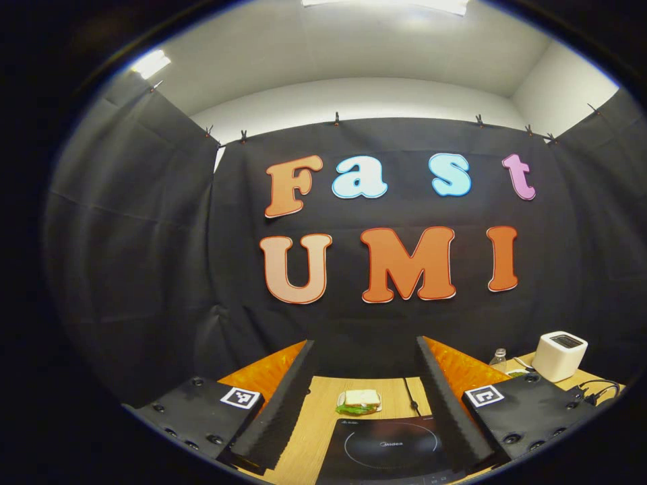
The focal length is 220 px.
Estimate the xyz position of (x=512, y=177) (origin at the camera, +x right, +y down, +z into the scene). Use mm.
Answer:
(855, -358, 656)

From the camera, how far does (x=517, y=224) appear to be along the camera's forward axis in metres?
0.613

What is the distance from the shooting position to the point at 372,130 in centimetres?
88.3

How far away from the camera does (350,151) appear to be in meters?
0.876

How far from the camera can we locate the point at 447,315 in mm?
639

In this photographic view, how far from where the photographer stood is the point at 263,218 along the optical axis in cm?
89.7

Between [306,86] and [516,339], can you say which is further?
[306,86]

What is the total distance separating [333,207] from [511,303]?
2.794ft

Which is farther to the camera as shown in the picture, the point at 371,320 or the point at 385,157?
the point at 385,157

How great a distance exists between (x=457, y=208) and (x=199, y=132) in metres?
1.283

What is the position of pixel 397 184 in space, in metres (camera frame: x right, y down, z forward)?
(0.285, -0.261, 0.780)

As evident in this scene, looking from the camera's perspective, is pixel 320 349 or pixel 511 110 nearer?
pixel 320 349

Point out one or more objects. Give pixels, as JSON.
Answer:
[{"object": "cooktop", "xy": [387, 447]}]

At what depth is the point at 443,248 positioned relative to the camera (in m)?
0.683

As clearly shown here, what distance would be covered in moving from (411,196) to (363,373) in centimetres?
81.9

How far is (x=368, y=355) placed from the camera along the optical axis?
27.29 inches

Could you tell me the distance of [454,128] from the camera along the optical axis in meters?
0.789

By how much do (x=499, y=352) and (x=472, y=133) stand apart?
1112 millimetres
